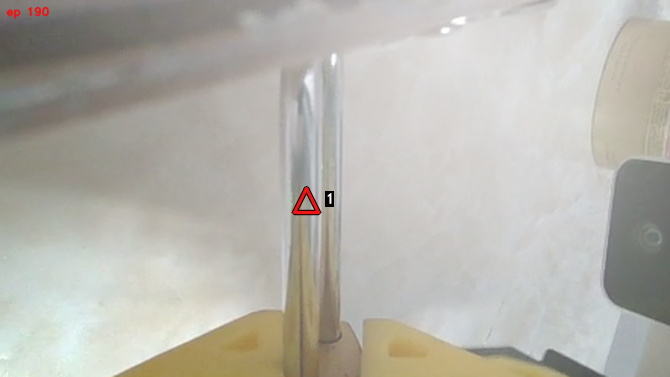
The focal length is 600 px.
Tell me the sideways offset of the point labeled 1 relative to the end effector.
Left by 2 mm
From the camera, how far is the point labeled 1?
67 mm
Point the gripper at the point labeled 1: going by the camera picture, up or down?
Up
